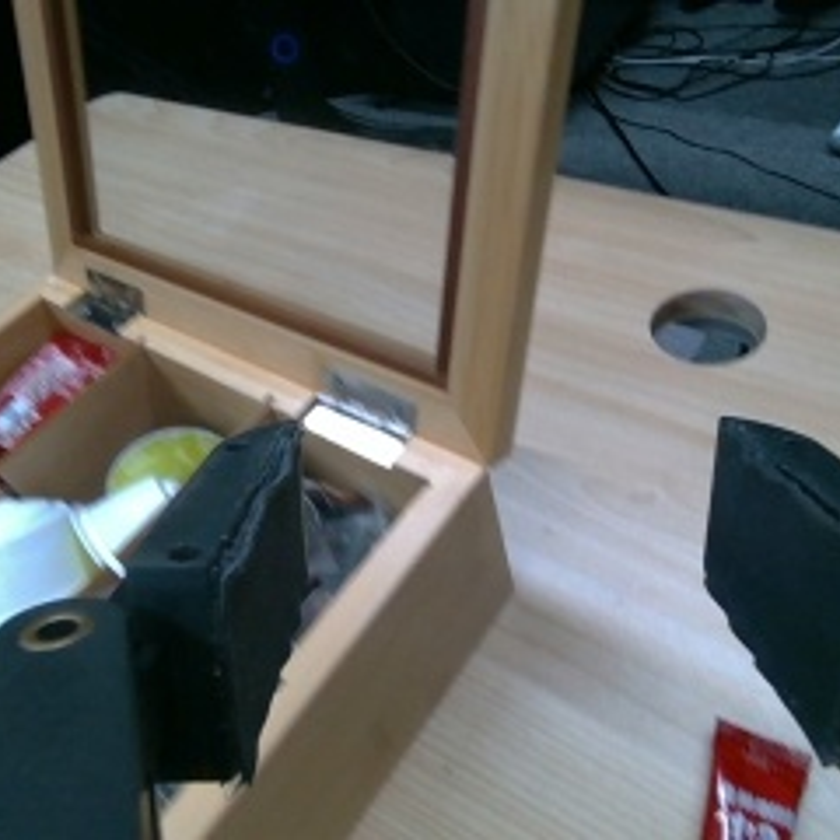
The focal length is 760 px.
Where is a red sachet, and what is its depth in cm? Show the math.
Location: (754, 789)
Edges: (710, 779), (804, 791)
Size in the image = √((804 − 710)² + (791 − 779)²) = 95 px
Actual size ≈ 2.6 cm
Distance = focal length × actual size ÷ size in the image = 760 × 2.6 ÷ 95 = 20.8 cm
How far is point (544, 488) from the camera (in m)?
0.300
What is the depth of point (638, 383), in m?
0.326
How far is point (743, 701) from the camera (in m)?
0.234
